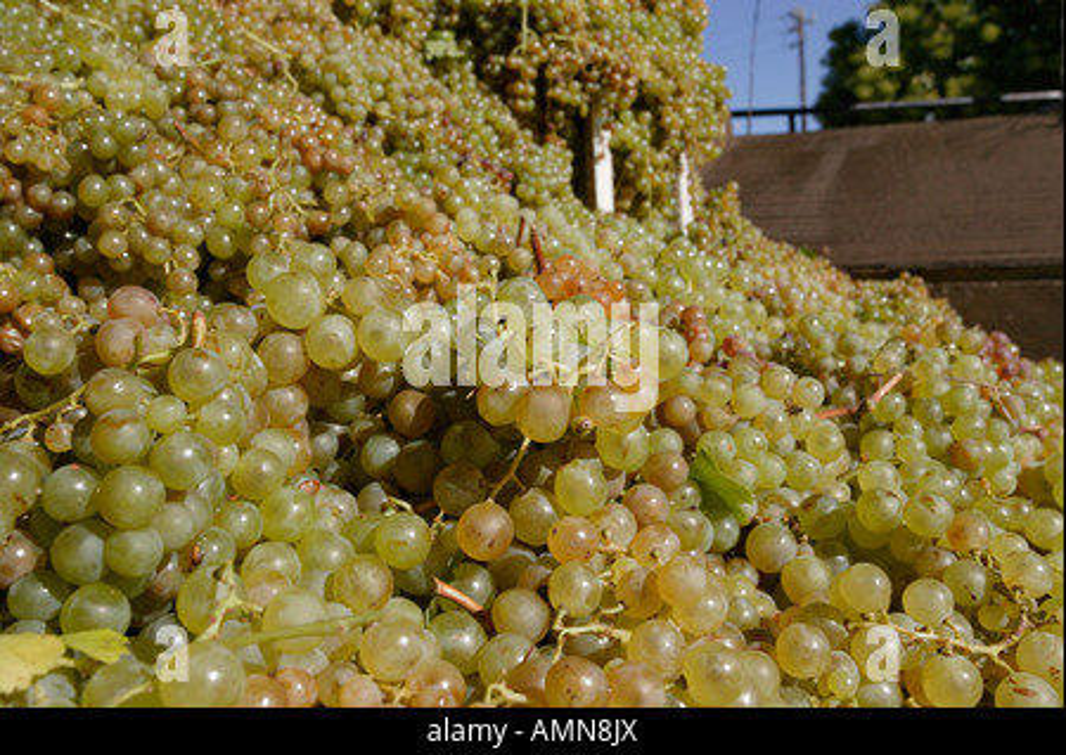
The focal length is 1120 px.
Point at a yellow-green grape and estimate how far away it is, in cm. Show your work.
Position in the image: (207, 678)
Edge pixels: (162, 699), (242, 663)
Apparent span = sqrt((242 - 162)^2 + (699 - 663)^2) = 88 px
Actual span ≈ 1.5 cm
Distance = focal length * actual span / apparent span = 1120 * 1.5 / 88 = 19.1 cm
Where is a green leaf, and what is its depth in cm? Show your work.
Position in the image: (718, 488)
Edge pixels: (692, 462), (747, 519)
Apparent span = sqrt((747 - 692)^2 + (519 - 462)^2) = 79 px
Actual span ≈ 2.0 cm
Distance = focal length * actual span / apparent span = 1120 * 2.0 / 79 = 28.4 cm
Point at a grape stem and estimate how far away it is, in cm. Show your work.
Position in the image: (960, 642)
Edge pixels: (853, 626), (1017, 642)
Apparent span = sqrt((1017 - 853)^2 + (642 - 626)^2) = 165 px
Actual span ≈ 3.7 cm
Distance = focal length * actual span / apparent span = 1120 * 3.7 / 165 = 25.1 cm
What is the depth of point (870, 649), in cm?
24.8
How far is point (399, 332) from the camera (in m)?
0.260
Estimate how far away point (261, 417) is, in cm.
25.4
